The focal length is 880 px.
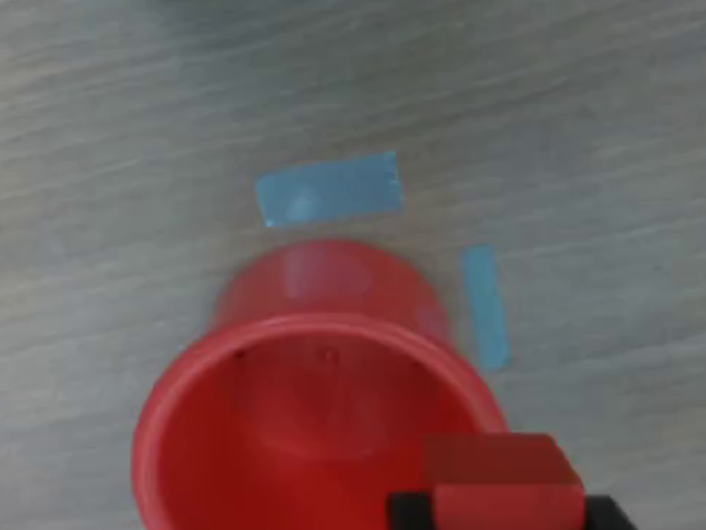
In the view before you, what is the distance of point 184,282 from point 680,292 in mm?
157

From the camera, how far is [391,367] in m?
0.284

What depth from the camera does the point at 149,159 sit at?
0.876ft

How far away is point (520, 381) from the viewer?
0.296 metres

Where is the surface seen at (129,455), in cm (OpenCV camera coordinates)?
(-7.8, 6.6, 30.9)

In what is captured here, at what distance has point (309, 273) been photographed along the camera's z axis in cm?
24.6

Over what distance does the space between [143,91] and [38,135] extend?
0.036m

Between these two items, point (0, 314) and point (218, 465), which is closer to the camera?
point (218, 465)

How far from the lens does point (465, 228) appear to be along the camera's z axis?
0.901 feet

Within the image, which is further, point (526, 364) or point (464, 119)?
point (526, 364)

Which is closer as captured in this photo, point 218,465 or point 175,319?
point 218,465

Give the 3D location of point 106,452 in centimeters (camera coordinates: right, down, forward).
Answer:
(-8.6, 6.5, 30.8)

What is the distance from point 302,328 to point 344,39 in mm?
93

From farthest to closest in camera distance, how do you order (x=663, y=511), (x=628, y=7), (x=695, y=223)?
(x=663, y=511) → (x=695, y=223) → (x=628, y=7)

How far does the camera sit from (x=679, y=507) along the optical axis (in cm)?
31.4

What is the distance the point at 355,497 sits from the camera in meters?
0.276

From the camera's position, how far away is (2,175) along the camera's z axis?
0.884 feet

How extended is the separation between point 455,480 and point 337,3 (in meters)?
0.150

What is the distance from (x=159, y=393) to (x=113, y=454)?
0.110m

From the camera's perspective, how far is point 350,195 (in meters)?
0.271

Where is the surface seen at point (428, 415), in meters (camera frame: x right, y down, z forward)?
(0.023, 0.047, 0.279)

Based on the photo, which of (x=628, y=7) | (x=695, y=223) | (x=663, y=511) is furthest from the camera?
(x=663, y=511)

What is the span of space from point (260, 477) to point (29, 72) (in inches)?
5.53
